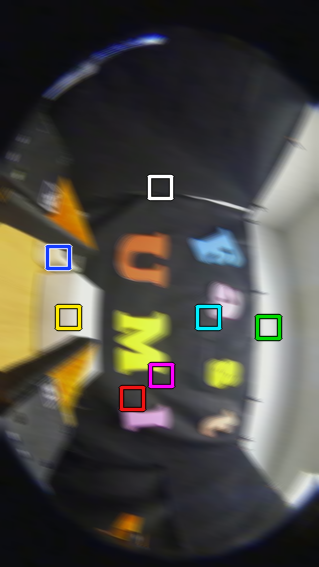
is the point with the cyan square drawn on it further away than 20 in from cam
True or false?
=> True
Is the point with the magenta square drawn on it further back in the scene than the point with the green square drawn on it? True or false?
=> False
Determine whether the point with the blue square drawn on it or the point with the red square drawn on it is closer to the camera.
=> point with the blue square drawn on it
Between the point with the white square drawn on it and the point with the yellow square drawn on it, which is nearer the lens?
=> point with the yellow square drawn on it
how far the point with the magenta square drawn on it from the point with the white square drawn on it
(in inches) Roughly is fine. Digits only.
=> 43
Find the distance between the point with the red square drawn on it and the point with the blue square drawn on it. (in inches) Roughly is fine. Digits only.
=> 31
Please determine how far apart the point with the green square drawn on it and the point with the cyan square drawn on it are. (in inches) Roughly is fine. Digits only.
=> 39
